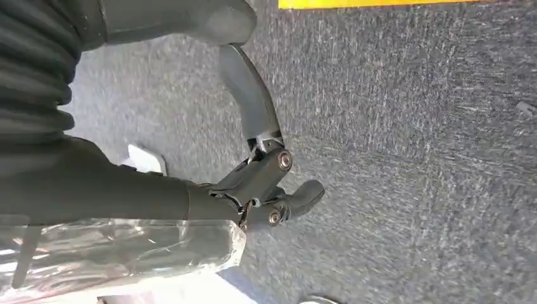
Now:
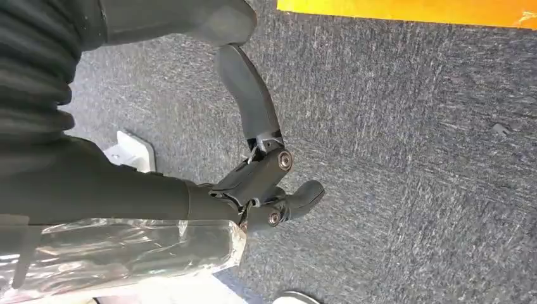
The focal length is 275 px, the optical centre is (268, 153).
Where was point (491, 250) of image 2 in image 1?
[525, 238]
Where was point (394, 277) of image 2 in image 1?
[421, 275]
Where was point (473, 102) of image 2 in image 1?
[493, 81]
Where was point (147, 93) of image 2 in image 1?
[156, 105]
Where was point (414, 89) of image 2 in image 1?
[427, 74]
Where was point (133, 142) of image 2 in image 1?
[145, 155]
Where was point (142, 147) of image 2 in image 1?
[154, 159]
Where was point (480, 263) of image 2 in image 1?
[515, 253]
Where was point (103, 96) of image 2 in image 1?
[113, 112]
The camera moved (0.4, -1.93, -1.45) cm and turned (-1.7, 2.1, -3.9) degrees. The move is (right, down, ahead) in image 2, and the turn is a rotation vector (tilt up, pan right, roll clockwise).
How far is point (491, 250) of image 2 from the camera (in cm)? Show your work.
In image 1: (525, 238)
Lens distortion: small
Without the rotation = (525, 238) rotated by (1.7, -2.1, 3.9) degrees = (499, 243)
Shift in x = 499 - 491 = 8 px, too small to triangulate
Depth: about 55.7 cm
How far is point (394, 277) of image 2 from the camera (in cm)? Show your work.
In image 1: (421, 275)
Lens distortion: small
Without the rotation = (421, 275) rotated by (1.7, -2.1, 3.9) degrees = (398, 273)
Shift in x = 398 - 394 = 4 px, too small to triangulate
Depth: about 71.1 cm
